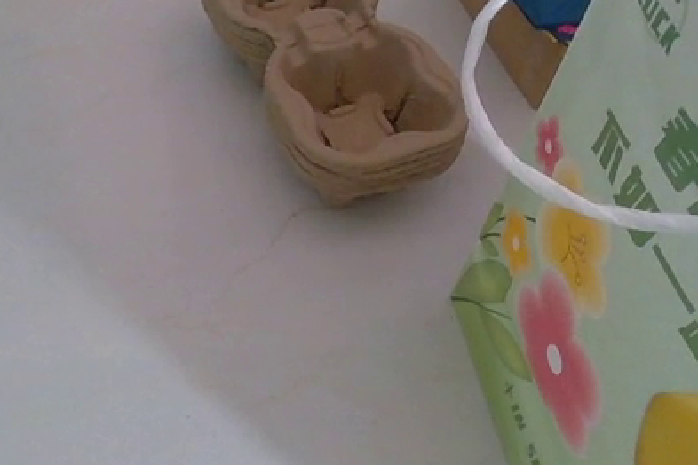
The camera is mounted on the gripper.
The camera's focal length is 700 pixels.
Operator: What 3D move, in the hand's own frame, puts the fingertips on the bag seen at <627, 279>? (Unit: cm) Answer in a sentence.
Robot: Move the gripper 10.4 centimeters right, 5.1 centimeters down and 11.1 centimeters forward.
